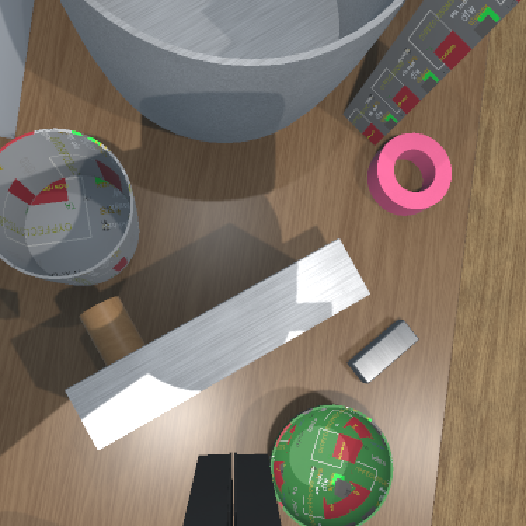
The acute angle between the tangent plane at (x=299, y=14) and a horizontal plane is 0°.
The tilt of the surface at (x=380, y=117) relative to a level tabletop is 90°.
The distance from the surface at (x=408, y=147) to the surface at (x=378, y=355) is 15.4 cm.
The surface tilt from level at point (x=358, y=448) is 46°.
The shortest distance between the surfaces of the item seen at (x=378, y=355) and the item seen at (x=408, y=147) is 8.1 cm.
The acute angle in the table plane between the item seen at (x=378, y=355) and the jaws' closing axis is 38°.
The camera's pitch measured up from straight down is 13°.
